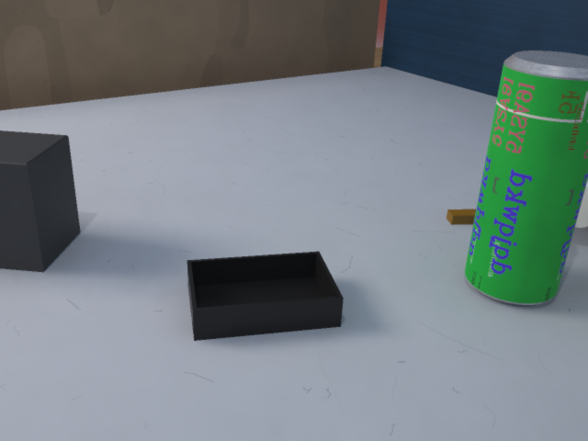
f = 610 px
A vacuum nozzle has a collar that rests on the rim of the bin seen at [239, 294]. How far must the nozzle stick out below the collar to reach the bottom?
~0.6 inches.
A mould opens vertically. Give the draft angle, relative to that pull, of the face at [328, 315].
~0 deg.
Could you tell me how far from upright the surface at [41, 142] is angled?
~90 deg.
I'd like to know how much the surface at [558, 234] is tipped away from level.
~90 deg.
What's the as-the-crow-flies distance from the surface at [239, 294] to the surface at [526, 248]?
~6.2 inches.
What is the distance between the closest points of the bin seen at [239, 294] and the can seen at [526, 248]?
~3.4 inches.
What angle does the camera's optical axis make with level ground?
~26 deg.
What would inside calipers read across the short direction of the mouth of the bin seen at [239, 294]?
~1.8 inches.
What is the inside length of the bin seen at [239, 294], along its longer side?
~2.8 inches.
